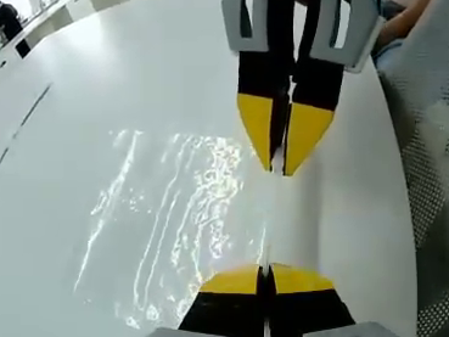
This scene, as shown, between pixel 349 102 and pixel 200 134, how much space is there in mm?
144

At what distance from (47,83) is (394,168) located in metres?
0.642

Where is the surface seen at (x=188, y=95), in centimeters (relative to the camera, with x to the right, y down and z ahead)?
(-4.1, -8.0, 27.7)

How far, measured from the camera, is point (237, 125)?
23.2cm

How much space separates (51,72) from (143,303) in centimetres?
60.1

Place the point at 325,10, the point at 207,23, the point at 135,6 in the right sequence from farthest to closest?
the point at 135,6 → the point at 207,23 → the point at 325,10

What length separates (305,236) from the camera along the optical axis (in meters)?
0.161

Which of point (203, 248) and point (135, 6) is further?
point (135, 6)

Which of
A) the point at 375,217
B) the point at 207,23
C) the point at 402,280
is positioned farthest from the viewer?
the point at 207,23

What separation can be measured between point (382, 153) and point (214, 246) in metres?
0.146

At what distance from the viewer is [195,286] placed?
16.1cm

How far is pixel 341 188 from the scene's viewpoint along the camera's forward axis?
171mm

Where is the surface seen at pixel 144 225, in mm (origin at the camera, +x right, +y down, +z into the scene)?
(-65, 46, 198)

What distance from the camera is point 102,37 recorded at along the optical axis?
0.522 meters

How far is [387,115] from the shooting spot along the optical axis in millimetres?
193

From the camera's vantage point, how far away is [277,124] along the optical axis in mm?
142

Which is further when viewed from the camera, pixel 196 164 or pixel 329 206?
pixel 196 164

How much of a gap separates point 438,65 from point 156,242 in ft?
0.895

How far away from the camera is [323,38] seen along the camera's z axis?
0.329 ft

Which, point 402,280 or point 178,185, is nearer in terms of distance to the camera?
point 402,280

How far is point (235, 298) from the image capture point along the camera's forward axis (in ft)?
0.284

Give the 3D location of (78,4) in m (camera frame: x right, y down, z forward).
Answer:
(-1.912, -1.934, 2.330)

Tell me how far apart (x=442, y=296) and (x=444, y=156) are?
10.0cm
